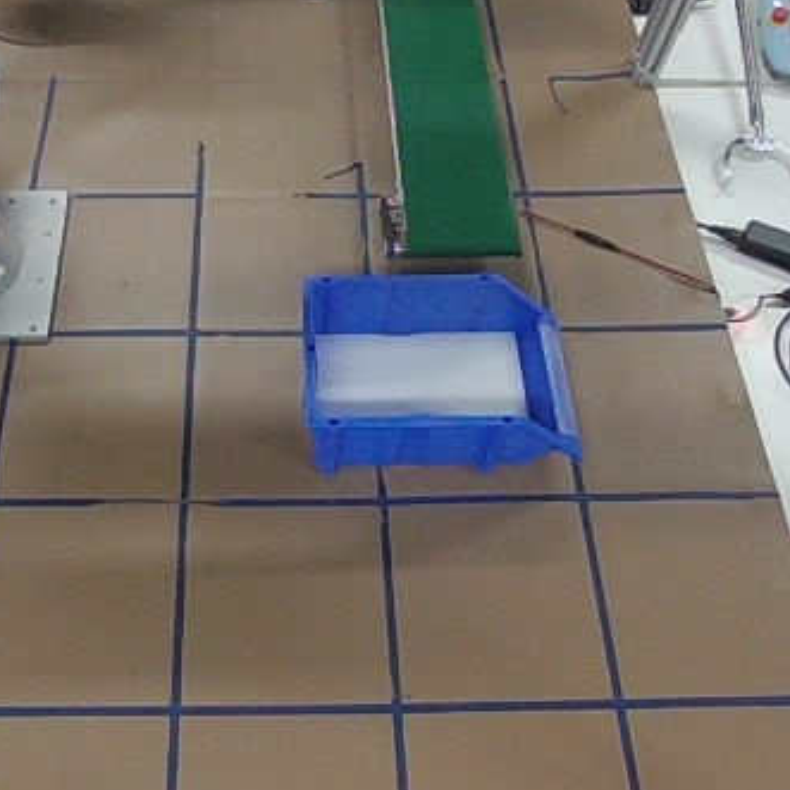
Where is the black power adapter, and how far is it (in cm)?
(760, 242), 132.4 cm
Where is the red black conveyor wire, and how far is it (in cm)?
(595, 239), 125.2 cm
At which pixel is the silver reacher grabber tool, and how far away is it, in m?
(760, 142), 1.433 m
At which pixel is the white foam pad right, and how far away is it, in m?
(433, 371), 1.113 m
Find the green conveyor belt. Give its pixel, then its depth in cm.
(445, 113), 128.8 cm
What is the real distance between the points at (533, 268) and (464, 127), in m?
0.229
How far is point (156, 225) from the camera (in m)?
1.271
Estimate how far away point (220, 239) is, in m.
1.259
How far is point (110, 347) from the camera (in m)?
1.179
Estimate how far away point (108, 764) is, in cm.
92.1
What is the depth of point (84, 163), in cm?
133.2
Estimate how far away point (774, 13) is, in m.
1.539
